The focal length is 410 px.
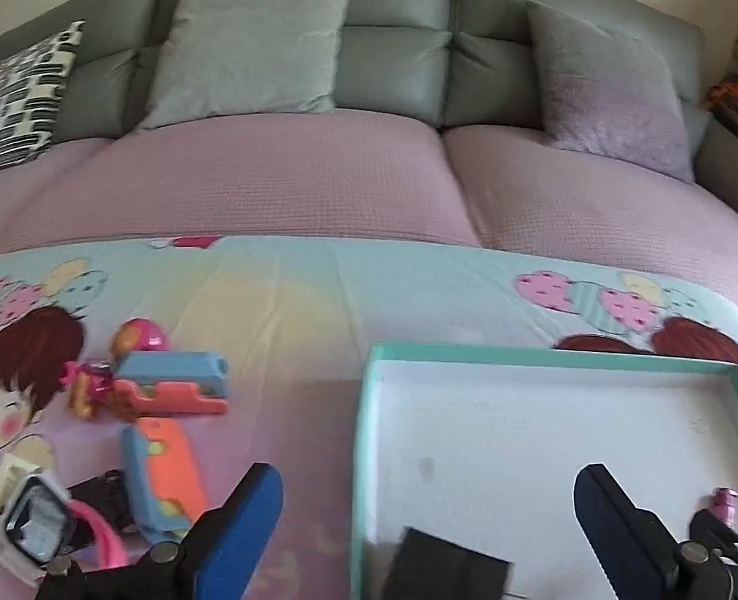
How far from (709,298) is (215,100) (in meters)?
0.861

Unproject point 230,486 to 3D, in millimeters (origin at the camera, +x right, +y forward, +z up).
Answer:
(-78, 196, -98)

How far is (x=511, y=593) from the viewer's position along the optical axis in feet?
0.488

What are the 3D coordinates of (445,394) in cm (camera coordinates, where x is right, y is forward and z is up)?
(4.6, 24.1, -5.7)

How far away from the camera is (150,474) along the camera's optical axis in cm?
17.3

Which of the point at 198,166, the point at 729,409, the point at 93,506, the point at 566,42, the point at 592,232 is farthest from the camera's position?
the point at 566,42

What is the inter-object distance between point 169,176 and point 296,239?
276 mm

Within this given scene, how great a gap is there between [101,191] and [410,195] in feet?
1.478

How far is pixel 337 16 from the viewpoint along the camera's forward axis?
0.722 metres

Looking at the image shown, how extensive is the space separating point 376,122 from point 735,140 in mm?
1022

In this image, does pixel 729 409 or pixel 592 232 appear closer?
pixel 729 409

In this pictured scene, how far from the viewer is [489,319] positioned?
0.983 ft

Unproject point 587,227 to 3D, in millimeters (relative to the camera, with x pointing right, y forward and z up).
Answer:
(269, 456, 99)

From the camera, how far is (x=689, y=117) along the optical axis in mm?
804

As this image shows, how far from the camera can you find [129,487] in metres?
0.166

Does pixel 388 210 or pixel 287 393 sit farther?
pixel 388 210

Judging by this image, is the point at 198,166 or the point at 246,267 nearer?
the point at 246,267

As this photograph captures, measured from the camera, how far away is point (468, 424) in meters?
0.225

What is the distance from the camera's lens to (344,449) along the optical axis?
216 millimetres

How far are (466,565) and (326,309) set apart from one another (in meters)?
0.202

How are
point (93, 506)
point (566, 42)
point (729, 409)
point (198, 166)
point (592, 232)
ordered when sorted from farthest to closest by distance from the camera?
point (566, 42) > point (198, 166) > point (592, 232) > point (729, 409) > point (93, 506)

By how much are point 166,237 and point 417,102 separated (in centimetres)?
66.8

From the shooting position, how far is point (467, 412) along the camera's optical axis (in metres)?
0.231
